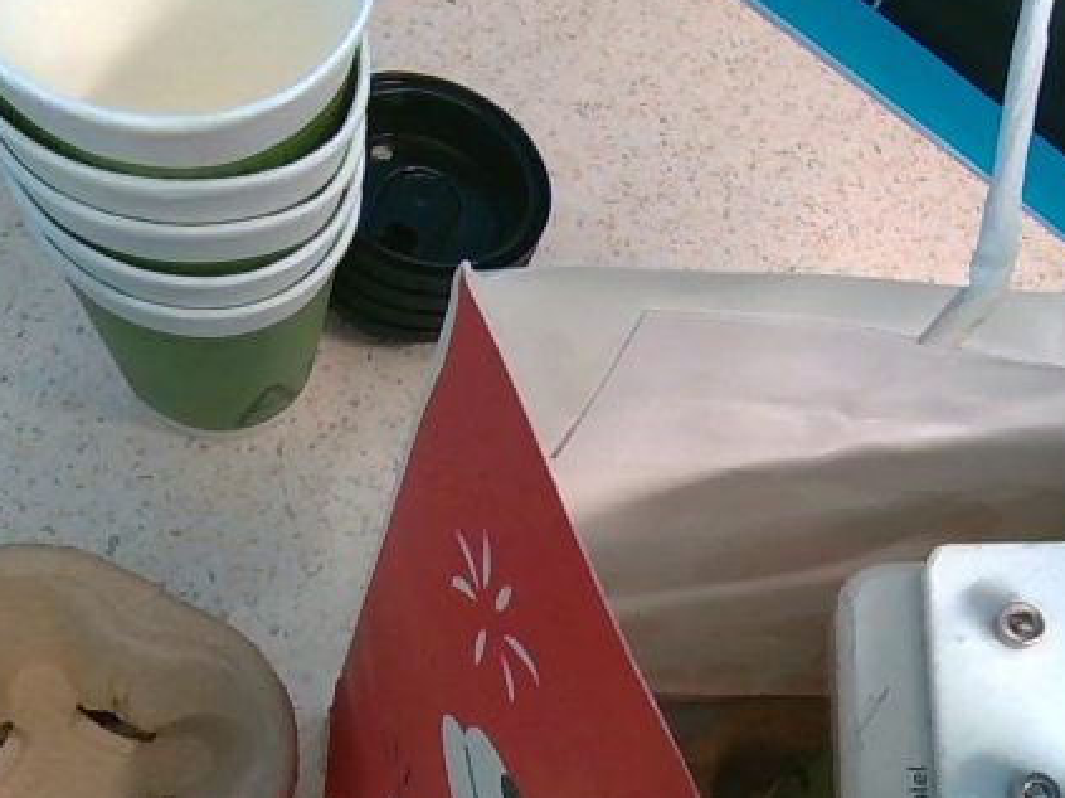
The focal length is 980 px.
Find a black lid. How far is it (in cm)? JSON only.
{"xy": [459, 185], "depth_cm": 36.6}
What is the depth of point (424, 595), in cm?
13.5
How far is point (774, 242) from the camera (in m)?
0.45
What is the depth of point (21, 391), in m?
0.34
